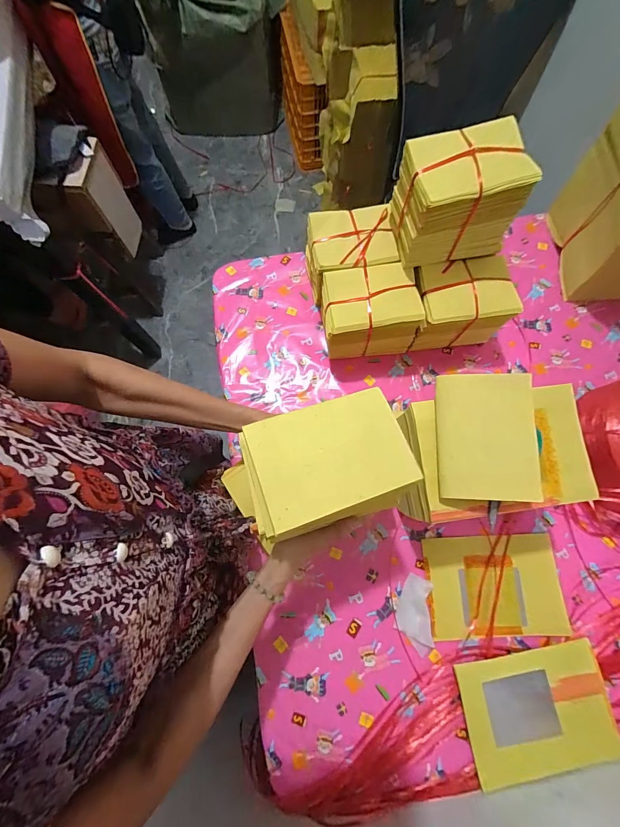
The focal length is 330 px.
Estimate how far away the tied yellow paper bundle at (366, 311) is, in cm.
63.2
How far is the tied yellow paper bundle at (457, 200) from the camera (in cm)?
52.8
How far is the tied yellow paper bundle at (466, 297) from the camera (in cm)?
63.6
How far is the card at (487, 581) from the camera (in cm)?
57.4
